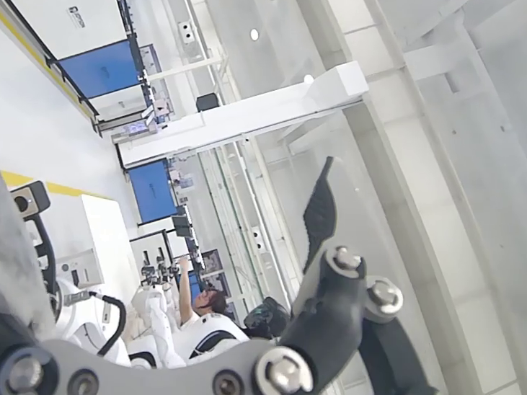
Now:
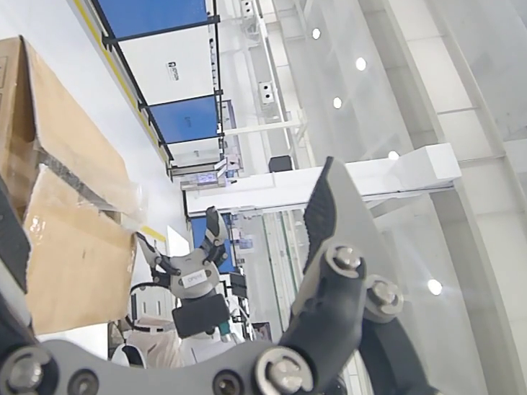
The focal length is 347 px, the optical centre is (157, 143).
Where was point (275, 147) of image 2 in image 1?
[201, 86]
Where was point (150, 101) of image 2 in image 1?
[58, 54]
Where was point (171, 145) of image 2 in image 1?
[93, 100]
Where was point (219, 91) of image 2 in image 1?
[132, 34]
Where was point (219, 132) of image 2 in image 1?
[142, 79]
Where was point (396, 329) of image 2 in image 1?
on the gripper
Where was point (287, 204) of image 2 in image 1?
[219, 140]
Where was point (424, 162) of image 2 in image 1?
[336, 81]
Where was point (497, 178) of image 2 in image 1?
[402, 89]
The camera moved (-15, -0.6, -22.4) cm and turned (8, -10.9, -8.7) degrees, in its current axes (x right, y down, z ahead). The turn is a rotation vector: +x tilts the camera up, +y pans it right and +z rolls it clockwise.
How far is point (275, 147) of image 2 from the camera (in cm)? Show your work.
In image 1: (201, 86)
Lens distortion: small
With the camera's turn undone = (201, 86) rotated by (-8, 10.9, 8.7) degrees = (274, 146)
Parallax in x = 274 - 275 = -1 px, too small to triangulate
Estimated depth ≈ 660.1 cm
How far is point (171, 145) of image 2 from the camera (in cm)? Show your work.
In image 1: (93, 100)
Lens distortion: small
With the camera's turn undone = (93, 100) rotated by (-8, 10.9, 8.7) degrees = (163, 145)
Parallax in x = 163 - 171 = -8 px, too small to triangulate
Estimated depth ≈ 560.0 cm
